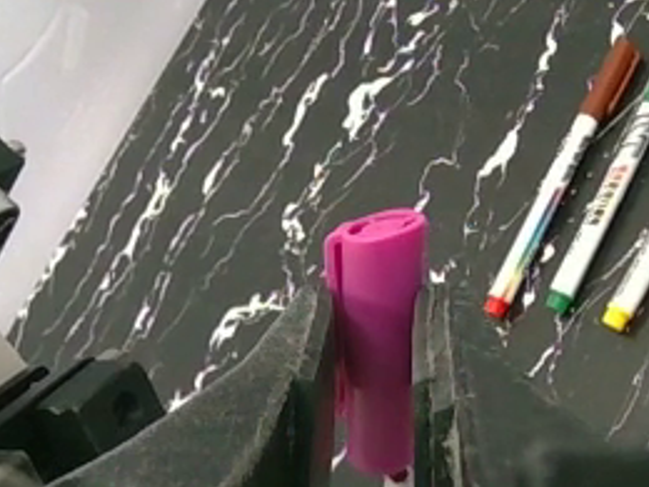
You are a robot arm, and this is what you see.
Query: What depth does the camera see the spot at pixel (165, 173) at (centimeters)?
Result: 70 centimeters or so.
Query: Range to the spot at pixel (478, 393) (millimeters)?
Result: 97 millimeters or so.
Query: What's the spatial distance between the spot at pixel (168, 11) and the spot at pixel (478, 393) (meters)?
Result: That's roughly 0.74 meters.
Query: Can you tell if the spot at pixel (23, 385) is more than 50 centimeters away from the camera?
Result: no
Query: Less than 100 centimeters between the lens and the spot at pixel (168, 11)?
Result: yes
